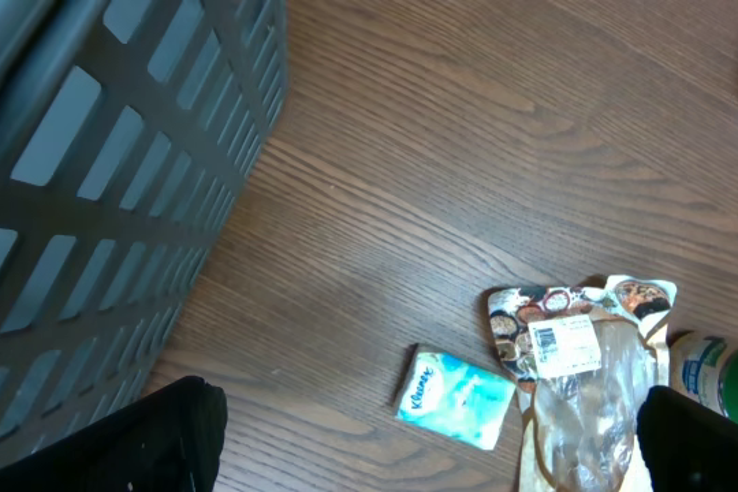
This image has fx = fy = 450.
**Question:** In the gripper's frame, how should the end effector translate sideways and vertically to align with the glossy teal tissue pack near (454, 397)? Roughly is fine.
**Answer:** Move 1 in right and 6 in down.

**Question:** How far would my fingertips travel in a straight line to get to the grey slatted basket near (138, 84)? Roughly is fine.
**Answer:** 5 in, roughly.

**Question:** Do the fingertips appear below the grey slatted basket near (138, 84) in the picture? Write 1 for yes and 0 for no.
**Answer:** 1.

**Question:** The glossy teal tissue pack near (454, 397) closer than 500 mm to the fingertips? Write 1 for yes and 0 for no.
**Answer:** 1

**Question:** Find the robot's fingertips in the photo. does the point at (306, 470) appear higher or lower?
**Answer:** In the photo, the point at (306, 470) appears lower than the robot's fingertips.

